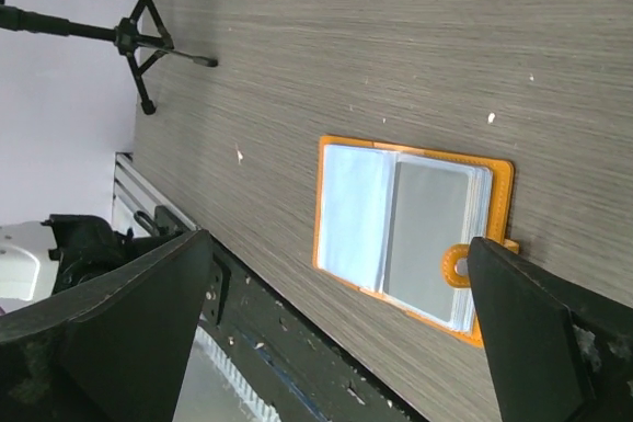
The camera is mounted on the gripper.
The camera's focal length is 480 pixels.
Sideways, where's the orange cover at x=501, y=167 compared to the fingertips? In cm, please. -> Right by 8.5 centimetres.
Where along the depth axis is the orange cover, counting from the camera? In cm, please. -> 24.8 centimetres.
